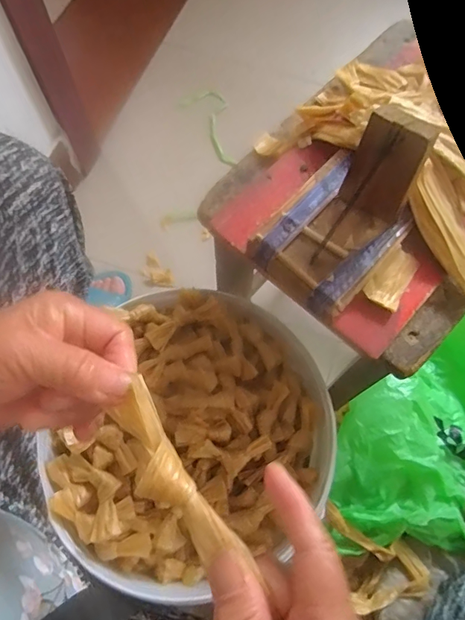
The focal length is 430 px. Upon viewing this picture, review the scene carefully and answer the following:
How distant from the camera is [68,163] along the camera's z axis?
861 mm

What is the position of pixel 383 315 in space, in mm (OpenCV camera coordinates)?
(113, 4, 325)

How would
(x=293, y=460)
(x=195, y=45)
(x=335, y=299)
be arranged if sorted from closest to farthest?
(x=335, y=299), (x=293, y=460), (x=195, y=45)

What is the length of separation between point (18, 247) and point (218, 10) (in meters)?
1.070

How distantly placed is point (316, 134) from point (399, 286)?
0.152 meters

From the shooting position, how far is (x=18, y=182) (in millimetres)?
349

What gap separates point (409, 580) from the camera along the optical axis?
1.958 ft

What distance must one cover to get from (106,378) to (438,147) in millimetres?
292

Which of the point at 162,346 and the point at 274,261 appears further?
the point at 162,346

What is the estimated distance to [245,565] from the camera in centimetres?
19.8

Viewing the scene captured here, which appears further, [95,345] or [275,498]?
[95,345]

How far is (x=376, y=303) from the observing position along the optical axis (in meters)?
0.323

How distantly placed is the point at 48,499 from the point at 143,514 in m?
0.085

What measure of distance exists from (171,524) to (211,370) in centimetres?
14.3

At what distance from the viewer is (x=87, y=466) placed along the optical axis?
40.4 centimetres

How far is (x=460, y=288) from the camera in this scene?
0.333 m

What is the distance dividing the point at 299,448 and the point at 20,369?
0.302 meters

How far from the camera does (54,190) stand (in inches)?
14.93

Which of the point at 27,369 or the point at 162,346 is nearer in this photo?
the point at 27,369

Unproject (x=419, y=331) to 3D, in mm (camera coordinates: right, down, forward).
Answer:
(144, 16, 334)

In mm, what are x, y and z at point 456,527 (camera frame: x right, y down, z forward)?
(322, 314, 626)

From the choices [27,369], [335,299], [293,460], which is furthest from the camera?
[293,460]

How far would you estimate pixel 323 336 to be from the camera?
0.734 metres
